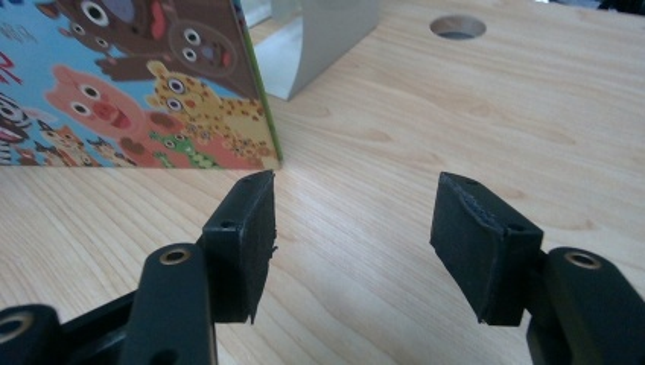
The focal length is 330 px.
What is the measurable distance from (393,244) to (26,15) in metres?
0.21

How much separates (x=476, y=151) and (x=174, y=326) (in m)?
0.20

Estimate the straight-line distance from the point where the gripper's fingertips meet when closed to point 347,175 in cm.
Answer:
9.1

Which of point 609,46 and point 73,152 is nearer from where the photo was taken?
point 73,152

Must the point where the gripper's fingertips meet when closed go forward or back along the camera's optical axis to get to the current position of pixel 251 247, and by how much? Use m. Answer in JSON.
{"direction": "back", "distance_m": 0.033}

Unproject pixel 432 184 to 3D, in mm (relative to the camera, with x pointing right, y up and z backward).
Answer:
(65, -1, -191)

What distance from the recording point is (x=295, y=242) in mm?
177

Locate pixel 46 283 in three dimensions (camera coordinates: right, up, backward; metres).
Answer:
(-0.146, -0.053, -0.174)

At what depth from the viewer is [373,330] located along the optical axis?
14.5 centimetres

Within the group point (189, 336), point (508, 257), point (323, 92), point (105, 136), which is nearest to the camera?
point (189, 336)

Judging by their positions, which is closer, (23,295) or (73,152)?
(23,295)

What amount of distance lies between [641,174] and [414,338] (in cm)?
16.1

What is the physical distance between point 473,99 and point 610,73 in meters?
0.10

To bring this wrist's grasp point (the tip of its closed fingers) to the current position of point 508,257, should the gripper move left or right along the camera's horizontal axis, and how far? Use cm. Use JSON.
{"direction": "right", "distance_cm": 3.1}

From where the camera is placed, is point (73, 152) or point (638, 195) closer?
point (638, 195)

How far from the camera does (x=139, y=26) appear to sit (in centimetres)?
15.1

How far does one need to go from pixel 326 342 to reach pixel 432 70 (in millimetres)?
216

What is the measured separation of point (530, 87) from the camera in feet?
0.78

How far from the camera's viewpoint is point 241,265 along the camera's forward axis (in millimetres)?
73

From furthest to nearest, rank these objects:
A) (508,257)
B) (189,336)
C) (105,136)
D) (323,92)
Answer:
(323,92) → (105,136) → (508,257) → (189,336)

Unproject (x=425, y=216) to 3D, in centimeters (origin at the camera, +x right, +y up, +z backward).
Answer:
(5.6, -1.8, -17.9)

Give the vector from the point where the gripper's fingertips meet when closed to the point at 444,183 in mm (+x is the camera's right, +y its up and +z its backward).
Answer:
(27, 8, 15)

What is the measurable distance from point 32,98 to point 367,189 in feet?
0.66

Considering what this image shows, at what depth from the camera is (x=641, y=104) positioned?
8.48 inches

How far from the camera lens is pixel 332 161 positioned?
0.21 metres

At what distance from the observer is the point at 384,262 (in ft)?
0.54

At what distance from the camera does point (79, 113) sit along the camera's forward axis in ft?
0.64
